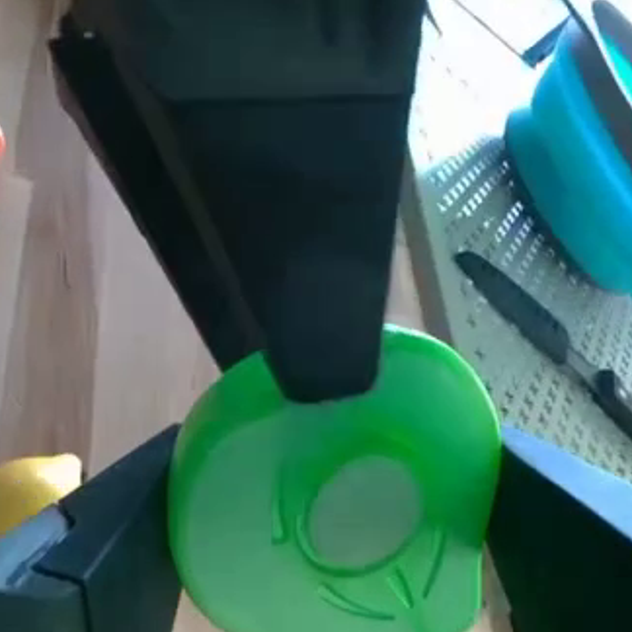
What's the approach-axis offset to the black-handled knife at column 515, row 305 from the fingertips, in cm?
Around 19.2 centimetres forward.
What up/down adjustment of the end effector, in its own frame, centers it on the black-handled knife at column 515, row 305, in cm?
You'd move 3.7 centimetres down.
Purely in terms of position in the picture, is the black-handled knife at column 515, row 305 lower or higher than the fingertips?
In the picture, the black-handled knife at column 515, row 305 appears higher than the fingertips.
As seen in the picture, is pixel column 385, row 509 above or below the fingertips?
In the picture, pixel column 385, row 509 is below the fingertips.
